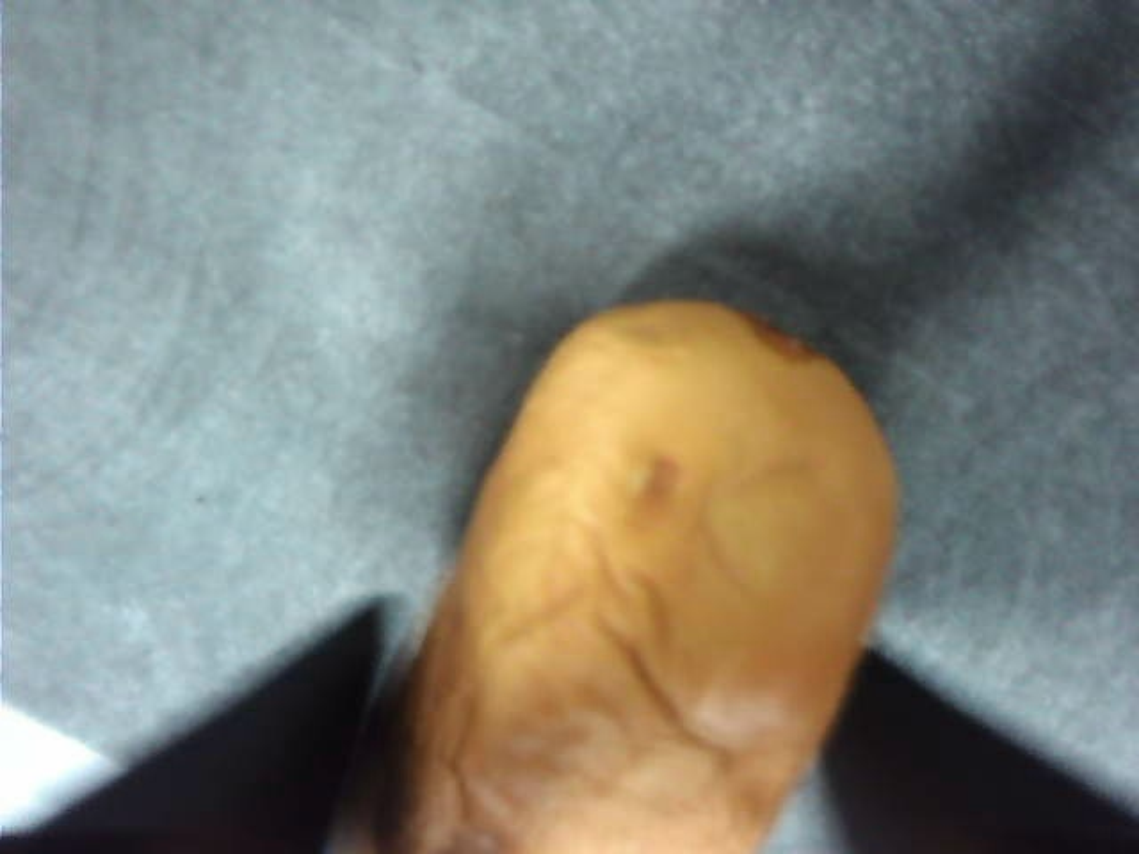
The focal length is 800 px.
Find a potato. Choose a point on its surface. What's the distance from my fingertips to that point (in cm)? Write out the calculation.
Where the fingertips would meet: pixel (590, 617), depth ~ 12.3 cm
Potato: pixel (643, 644), depth ~ 8.4 cm
Ahead = object depth - fingertip depth = 8.4 - 12.3 = -3.9 cm
Right of the fingertips ~ 0.5 cm
Down from the fingertips ~ -0.7 cm
Straight-line distance = sqrt(ahead**2 + right**2 + down**2) = sqrt((-3.9)**2 + 0.5**2 + (-0.7)**2) = 4.0 cm
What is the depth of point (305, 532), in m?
0.138
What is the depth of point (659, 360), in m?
0.089
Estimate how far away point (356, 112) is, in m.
0.114
